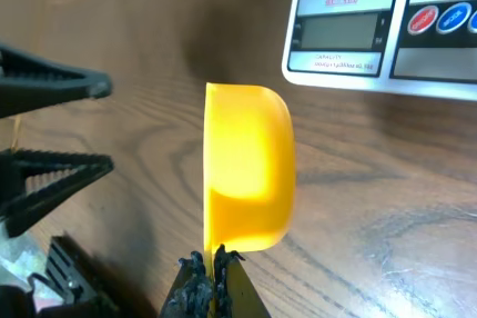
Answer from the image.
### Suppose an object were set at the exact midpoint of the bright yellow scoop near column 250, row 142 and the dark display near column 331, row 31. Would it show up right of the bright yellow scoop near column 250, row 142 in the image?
Yes.

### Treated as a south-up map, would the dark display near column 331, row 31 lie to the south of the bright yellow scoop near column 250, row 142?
Yes.

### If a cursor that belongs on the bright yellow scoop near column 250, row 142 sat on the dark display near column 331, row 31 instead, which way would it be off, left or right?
Right.

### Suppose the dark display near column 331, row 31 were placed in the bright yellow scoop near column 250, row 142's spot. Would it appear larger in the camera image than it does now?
Yes.

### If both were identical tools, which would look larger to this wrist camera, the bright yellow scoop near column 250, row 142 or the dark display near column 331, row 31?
The bright yellow scoop.

